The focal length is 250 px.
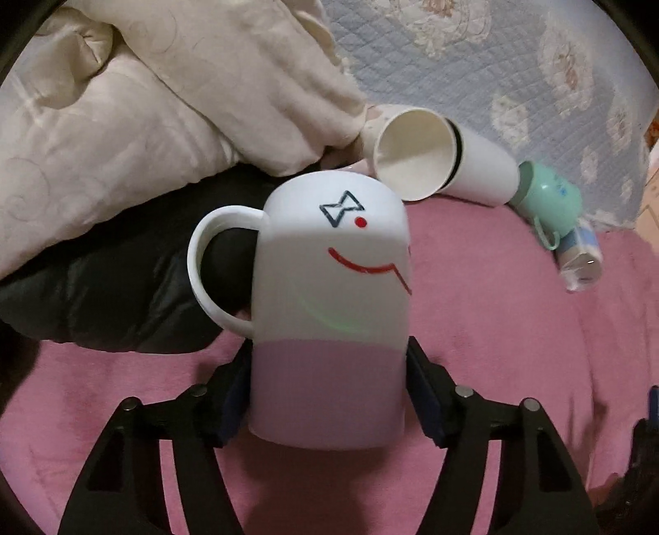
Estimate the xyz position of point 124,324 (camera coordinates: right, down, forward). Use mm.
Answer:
(-98, 24, 91)

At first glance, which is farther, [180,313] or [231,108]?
[180,313]

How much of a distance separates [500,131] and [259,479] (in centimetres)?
47.1

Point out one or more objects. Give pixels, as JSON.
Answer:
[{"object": "black garment", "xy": [103, 288]}]

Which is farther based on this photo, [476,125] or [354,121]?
[476,125]

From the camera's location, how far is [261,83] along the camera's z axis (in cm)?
9.0

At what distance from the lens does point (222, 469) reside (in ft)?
0.315

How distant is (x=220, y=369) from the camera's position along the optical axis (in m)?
0.087

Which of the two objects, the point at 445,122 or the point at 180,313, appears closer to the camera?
the point at 180,313

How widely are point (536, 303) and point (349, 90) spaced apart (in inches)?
10.36

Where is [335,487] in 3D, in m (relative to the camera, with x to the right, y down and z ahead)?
(0.004, 0.112, 0.100)

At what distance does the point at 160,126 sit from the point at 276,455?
159 millimetres

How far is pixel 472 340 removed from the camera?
0.520ft

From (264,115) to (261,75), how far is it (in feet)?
0.072

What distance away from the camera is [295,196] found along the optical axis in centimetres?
9.9

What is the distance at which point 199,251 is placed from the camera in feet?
0.341

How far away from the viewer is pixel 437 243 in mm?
199

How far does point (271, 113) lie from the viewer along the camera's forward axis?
10.6cm
